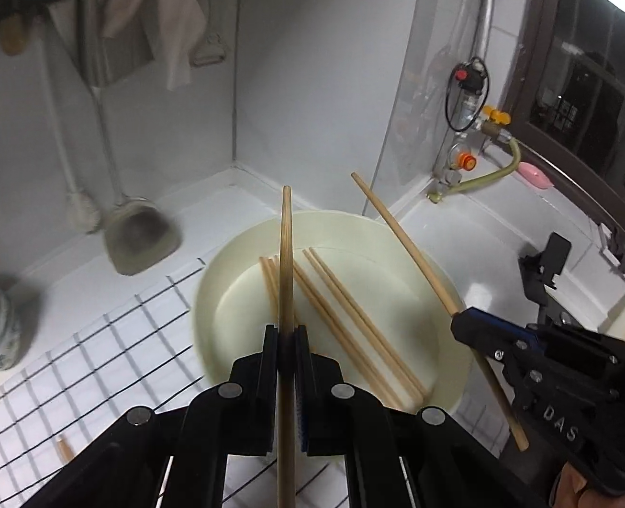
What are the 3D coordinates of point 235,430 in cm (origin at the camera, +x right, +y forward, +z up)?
(-1.8, 6.3, -4.5)

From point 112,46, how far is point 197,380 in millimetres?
368

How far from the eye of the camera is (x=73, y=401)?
21.0 cm

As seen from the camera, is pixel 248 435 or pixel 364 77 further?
pixel 364 77

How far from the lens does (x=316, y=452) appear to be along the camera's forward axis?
0.062 m

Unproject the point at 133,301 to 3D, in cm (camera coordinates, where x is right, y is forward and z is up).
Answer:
(-21.1, 29.8, -5.7)

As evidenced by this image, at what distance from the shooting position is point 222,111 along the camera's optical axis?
1.383ft

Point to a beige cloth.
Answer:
(161,16)

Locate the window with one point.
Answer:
[597, 84]

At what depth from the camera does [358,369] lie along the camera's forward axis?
288mm

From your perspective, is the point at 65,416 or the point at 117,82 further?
the point at 117,82

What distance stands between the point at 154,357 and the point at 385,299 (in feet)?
0.929

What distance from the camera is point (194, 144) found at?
0.417 m

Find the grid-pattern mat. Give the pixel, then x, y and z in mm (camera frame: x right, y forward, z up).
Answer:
[94, 361], at (-242, 246, -122)

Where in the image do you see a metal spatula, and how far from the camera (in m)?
[142, 242], 0.327 m

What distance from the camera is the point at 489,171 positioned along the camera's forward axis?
498mm

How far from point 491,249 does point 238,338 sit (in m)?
0.506

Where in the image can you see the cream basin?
(209,323)

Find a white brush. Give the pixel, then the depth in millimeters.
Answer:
(82, 213), 298 millimeters

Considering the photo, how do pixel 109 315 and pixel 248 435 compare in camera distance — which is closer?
pixel 248 435

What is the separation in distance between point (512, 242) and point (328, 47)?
1.721ft

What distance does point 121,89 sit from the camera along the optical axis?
0.869ft

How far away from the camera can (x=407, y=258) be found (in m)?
0.368
